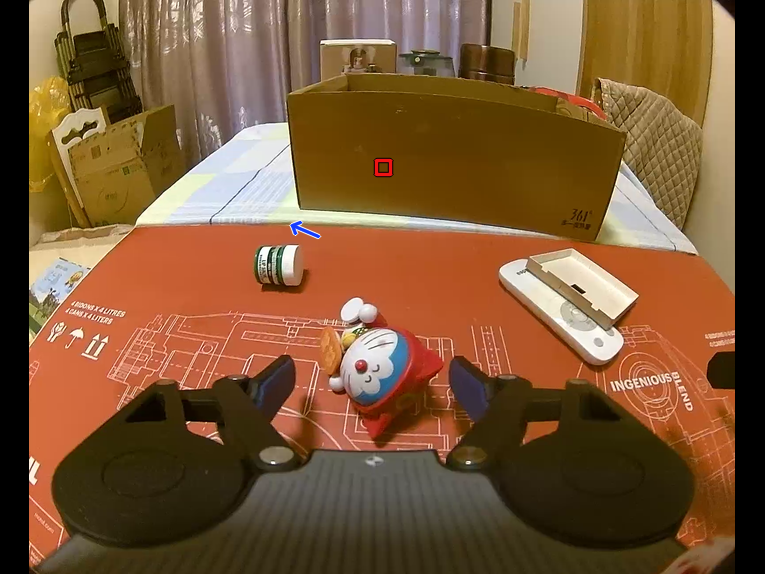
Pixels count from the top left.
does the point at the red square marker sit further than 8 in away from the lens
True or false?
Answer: true
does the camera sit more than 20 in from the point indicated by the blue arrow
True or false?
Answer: false
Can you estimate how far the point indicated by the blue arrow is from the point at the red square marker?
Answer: ~4 in
